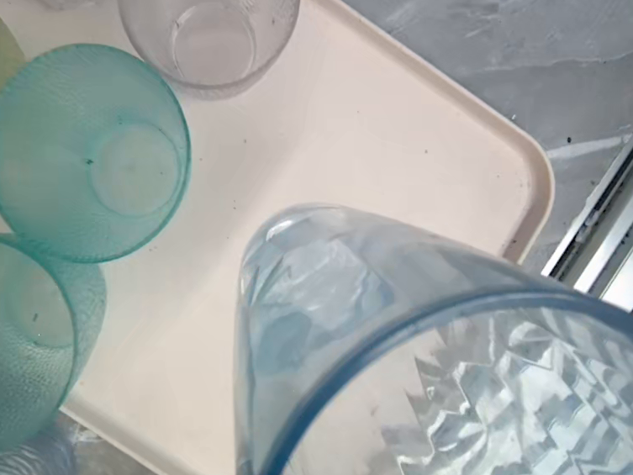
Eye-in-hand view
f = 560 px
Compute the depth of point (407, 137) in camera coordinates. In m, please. approx. 0.346 m
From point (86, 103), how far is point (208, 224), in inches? approx. 5.2 in
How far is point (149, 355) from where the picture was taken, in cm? approx. 32.8 cm
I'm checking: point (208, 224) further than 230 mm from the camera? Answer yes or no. yes
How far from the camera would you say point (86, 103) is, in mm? approx. 207 mm
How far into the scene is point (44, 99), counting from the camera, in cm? approx. 20.4 cm
